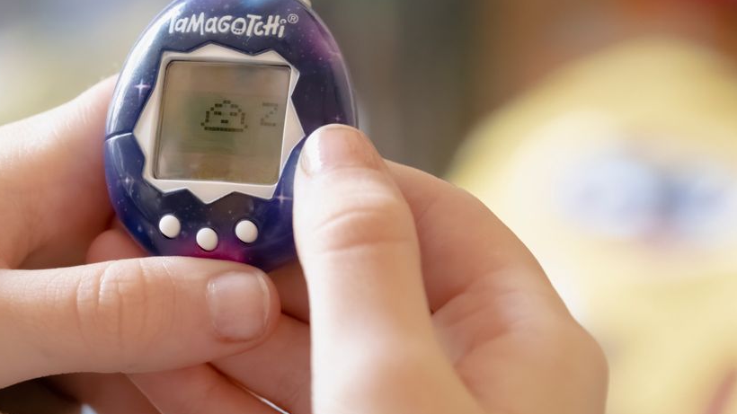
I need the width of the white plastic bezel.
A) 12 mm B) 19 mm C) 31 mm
C) 31 mm
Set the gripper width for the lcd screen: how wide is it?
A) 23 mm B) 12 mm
A) 23 mm
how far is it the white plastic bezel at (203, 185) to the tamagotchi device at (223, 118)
13 mm.
